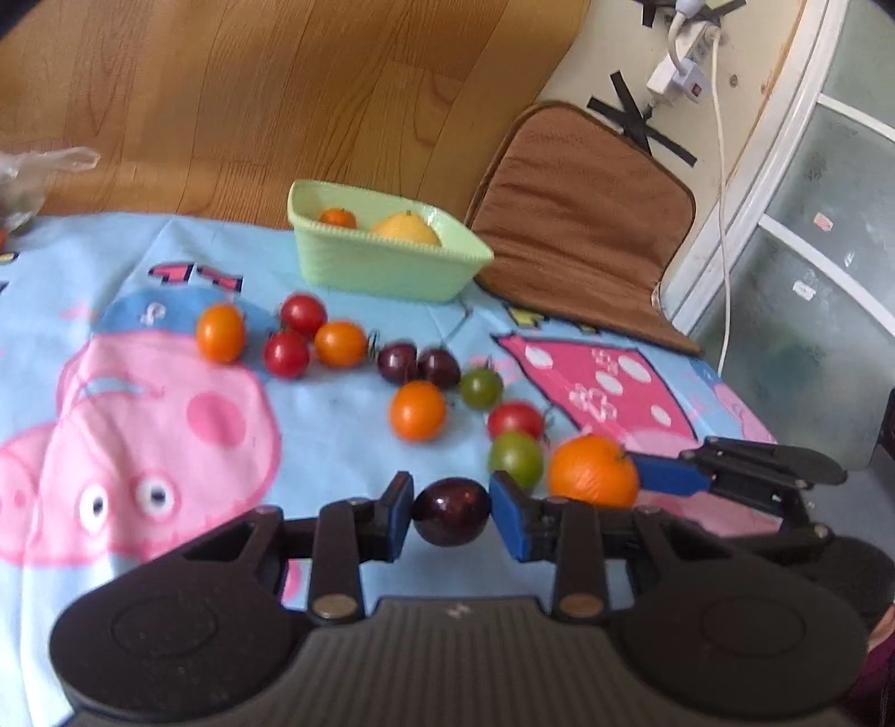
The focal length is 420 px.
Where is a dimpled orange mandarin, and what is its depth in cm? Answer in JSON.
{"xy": [593, 471], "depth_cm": 16.3}
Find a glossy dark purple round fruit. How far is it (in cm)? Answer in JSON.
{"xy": [451, 510], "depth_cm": 13.8}
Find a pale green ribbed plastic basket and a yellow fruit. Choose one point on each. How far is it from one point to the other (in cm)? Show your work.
Pale green ribbed plastic basket: pixel (380, 269), depth ≈ 30.2 cm
Yellow fruit: pixel (406, 227), depth ≈ 31.0 cm
Gap in the image plane ≈ 4.0 cm
Depth gap = 31.0 - 30.2 = 0.8 cm
Distance = sqrt(gap in the image plane^2 + depth gap^2) = sqrt(4.0^2 + 0.8^2) = 4.1 cm
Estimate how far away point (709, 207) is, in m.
0.587
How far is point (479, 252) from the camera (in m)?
0.353
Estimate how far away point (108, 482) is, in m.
0.120
